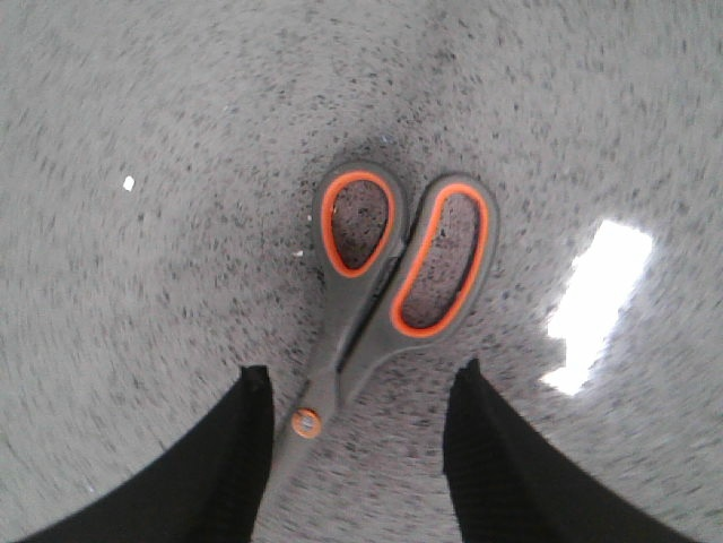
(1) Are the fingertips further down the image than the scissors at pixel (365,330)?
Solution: yes
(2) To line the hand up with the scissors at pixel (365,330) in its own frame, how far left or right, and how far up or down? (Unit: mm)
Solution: right: 3 mm; down: 39 mm
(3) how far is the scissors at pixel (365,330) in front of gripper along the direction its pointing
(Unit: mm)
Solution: 103 mm
